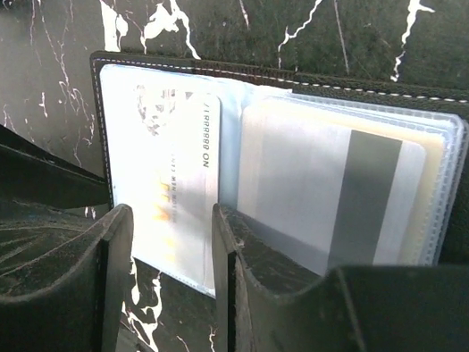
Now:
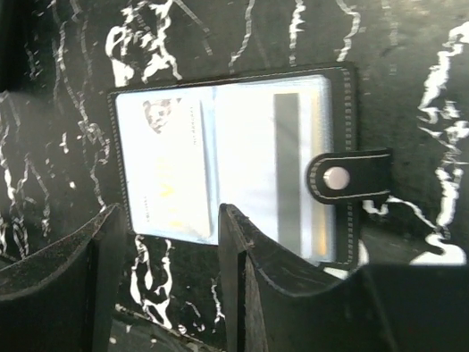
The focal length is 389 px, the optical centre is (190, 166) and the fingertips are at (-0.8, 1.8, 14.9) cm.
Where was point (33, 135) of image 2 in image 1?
[10, 84]
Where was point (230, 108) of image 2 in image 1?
[269, 130]
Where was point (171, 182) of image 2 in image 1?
[168, 206]
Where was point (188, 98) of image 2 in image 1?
[204, 96]
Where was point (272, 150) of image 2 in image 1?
[330, 217]
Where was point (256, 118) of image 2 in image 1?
[313, 159]
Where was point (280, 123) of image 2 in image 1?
[353, 180]
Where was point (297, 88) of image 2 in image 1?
[401, 130]
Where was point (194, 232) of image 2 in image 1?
[192, 275]
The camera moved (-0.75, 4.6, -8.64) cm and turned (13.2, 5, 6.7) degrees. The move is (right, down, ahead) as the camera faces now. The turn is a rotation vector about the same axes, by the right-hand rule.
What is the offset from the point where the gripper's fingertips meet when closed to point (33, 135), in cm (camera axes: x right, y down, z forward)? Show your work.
Match in image 1: (10, 84)
Lens distortion: small
Corrected for the turn = (10, 84) rotated by (-13.2, -5, -6.7) degrees = (-33, 197)
Shift in x = -33 - 33 = -66 px
Pixels from centre = -33 - 190 = -223 px
Depth = (focal length * move right - pixels from centre * move ahead) / shift = (389 * (-0.75) - (-223) * (-8.64)) / (-66) = (-291.75 - 1926.72) / (-66) = -2218.47 / (-66) = 33.6 cm
Right of the camera = (x - centre x) * depth / focal length = (33 - 190) * 33.6 / 389 = -13.6 cm
Down from the camera = (y - centre y) * depth / focal length = (135 - 166) * 33.6 / 389 = -2.7 cm
From the fingertips = (right, down, depth) - fingertips = (-13.6, -2.7, 33.6) - (-0.8, 1.8, 14.9) = (-12.8, -4.5, 18.7) cm
Is that point where the fingertips would close? no
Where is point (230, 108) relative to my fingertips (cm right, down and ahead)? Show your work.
Match in image 1: (269, 130)
Lens distortion: small
Corrected for the turn = (269, 130) rotated by (-13.2, -5, -6.7) degrees = (235, 213)
Shift in y = 213 - 108 = 105 px
Pixels from centre = 213 - 166 = 47 px
Depth = (focal length * move down - pixels from centre * move ahead) / shift = (389 * 4.6 - 47 * (-8.64)) / 105 = (1789.4 - (-406.08)) / 105 = 2195.48 / 105 = 20.9 cm
Right of the camera = (x - centre x) * depth / focal length = (230 - 190) * 20.9 / 389 = 2.1 cm
Down from the camera = (y - centre y) * depth / focal length = (108 - 166) * 20.9 / 389 = -3.1 cm
From the fingertips = (right, down, depth) - fingertips = (2.1, -3.1, 20.9) - (-0.8, 1.8, 14.9) = (2.9, -4.9, 6.0) cm
Is that point where the fingertips would close? no
